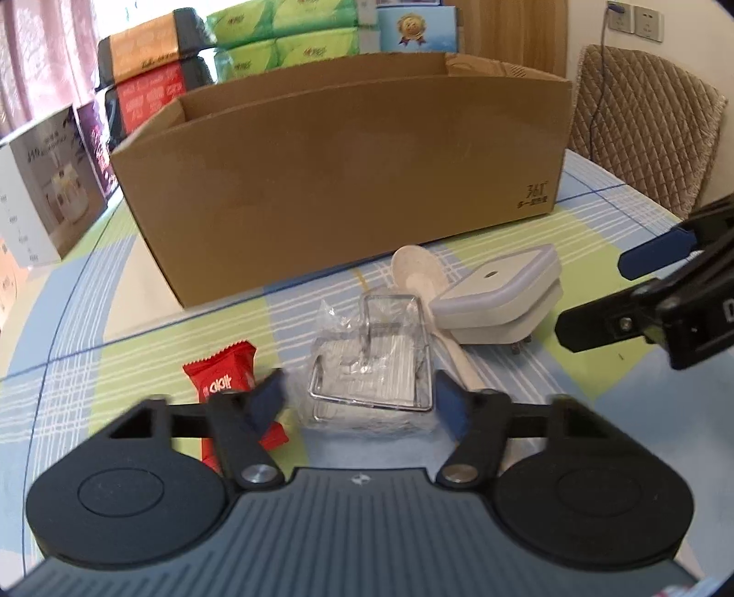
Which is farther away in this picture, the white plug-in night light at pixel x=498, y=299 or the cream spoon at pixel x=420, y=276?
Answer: I think the cream spoon.
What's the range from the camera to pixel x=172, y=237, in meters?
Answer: 0.194 m from the camera.
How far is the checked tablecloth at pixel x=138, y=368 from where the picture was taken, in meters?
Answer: The camera is 0.199 m from the checked tablecloth at pixel x=138, y=368.
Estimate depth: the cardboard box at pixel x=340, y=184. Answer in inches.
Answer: The cardboard box at pixel x=340, y=184 sits about 8.1 in away.
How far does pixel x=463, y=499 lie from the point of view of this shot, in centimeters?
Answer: Maybe 5.2 cm.
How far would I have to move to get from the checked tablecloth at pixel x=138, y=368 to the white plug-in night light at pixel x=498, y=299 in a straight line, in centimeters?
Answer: approx 23.0 cm
